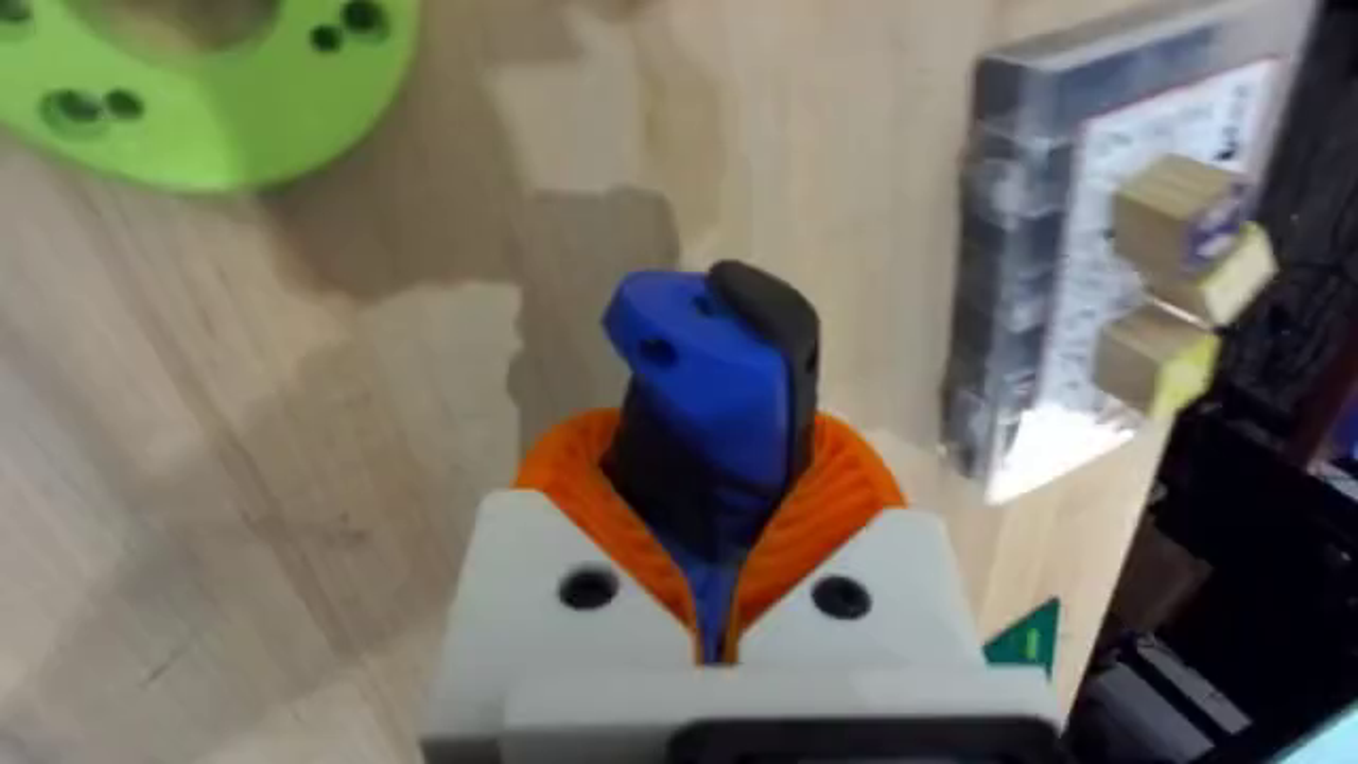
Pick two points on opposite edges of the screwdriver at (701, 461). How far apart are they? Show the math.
Physical size: about 4.6 cm
Edge pixels: (601, 460), (807, 463)
Size in the image = sqrt((807 - 601)^2 + (463 - 460)^2) = 206 px
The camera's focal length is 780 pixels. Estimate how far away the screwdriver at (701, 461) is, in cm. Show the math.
Depth = focal length * physical size / size in the image = 780 * 4.6 / 206 = 17.4 cm
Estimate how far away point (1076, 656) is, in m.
0.615
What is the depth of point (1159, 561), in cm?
238.7
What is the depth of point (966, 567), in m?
0.454
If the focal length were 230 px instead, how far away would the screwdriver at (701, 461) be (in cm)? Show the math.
Depth = focal length * physical size / size in the image = 230 * 4.6 / 206 = 5.1 cm
